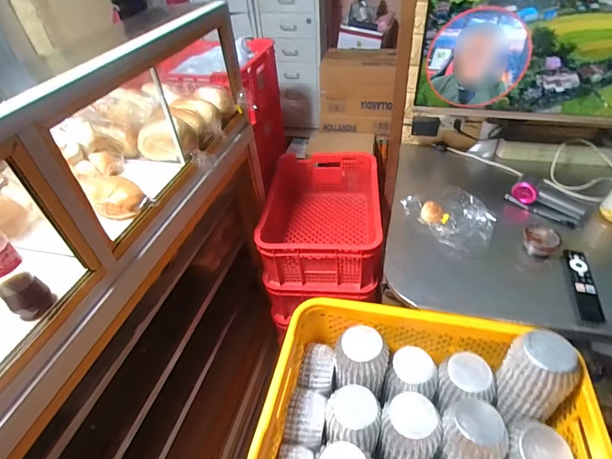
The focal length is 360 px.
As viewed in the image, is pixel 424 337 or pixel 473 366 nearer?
pixel 473 366

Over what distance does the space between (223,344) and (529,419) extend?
874 millimetres

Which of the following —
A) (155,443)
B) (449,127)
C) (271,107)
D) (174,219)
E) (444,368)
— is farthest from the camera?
(271,107)

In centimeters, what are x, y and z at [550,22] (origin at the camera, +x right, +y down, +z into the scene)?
(49.4, -41.9, 71.2)

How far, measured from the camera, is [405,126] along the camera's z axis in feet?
3.54

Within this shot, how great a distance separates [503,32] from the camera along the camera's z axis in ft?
2.44

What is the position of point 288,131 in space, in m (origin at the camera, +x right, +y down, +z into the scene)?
(-0.087, -0.479, 1.777)

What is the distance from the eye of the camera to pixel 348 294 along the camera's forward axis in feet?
3.66

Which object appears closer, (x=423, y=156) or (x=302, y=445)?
(x=302, y=445)

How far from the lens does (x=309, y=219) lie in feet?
4.45

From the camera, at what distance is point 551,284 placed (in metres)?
0.71

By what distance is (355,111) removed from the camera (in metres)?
1.45

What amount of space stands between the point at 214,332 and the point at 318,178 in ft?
2.19

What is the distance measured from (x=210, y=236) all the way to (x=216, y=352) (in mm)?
372

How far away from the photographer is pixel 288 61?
1.61 metres

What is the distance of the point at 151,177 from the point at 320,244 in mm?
568

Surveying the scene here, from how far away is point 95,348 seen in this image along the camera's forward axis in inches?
23.63

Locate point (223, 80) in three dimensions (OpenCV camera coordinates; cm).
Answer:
(-24.1, -43.8, 106.7)

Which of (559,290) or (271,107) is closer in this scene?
(559,290)

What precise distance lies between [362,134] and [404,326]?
0.94 meters

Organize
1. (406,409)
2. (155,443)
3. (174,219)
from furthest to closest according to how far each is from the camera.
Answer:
(155,443)
(174,219)
(406,409)

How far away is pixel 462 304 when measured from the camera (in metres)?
0.71

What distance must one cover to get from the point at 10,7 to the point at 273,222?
933 mm
